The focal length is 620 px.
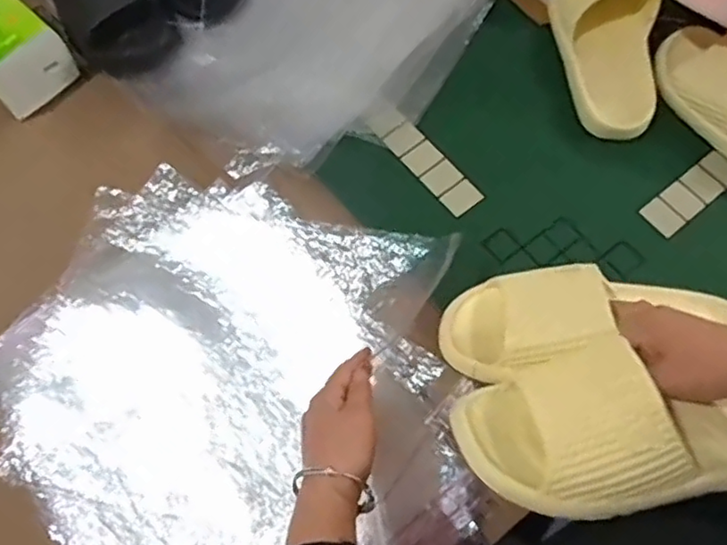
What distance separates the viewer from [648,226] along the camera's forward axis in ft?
2.11

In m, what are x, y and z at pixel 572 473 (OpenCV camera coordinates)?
(0.131, 0.126, 0.386)

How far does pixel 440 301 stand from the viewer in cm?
62.1

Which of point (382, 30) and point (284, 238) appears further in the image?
point (382, 30)

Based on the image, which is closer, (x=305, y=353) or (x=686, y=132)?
(x=305, y=353)

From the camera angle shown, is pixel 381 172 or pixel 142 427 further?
pixel 381 172

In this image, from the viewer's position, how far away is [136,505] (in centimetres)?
53.3

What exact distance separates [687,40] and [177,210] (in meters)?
0.60

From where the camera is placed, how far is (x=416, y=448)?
56.9cm

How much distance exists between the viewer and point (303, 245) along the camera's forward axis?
0.60 metres

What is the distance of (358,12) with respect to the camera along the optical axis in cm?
70.5

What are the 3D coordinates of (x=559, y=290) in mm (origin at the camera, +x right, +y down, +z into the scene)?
(149, 14, 474)

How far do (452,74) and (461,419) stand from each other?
0.42 m

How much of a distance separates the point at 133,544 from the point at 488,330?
0.35 metres

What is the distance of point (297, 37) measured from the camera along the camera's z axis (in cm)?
69.3

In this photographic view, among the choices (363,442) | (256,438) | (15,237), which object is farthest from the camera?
(15,237)

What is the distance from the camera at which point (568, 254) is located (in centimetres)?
62.9

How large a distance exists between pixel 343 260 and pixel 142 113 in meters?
0.29

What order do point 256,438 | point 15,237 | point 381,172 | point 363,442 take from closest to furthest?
point 363,442
point 256,438
point 381,172
point 15,237

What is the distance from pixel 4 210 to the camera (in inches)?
30.19

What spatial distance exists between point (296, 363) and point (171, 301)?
14.0 cm

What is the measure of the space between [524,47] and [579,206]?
21.1 centimetres

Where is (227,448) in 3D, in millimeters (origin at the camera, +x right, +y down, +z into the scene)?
(-123, 159, 555)
